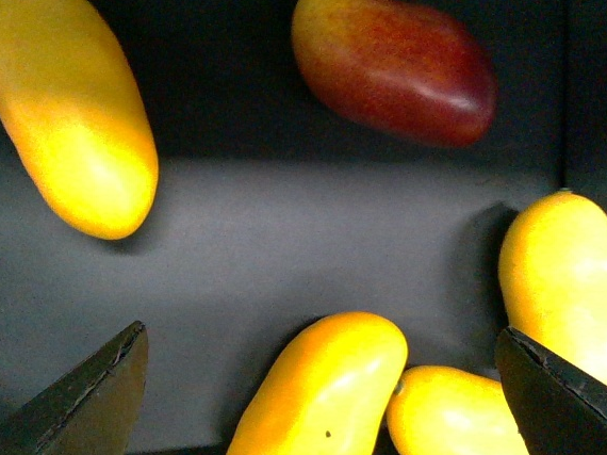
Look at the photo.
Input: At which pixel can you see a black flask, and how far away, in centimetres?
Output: No black flask in view, so I can't say.
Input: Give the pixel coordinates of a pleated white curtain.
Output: I don't see a pleated white curtain.
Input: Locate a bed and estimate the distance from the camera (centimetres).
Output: I'd need a view that shows the bed, and this one doesn't.
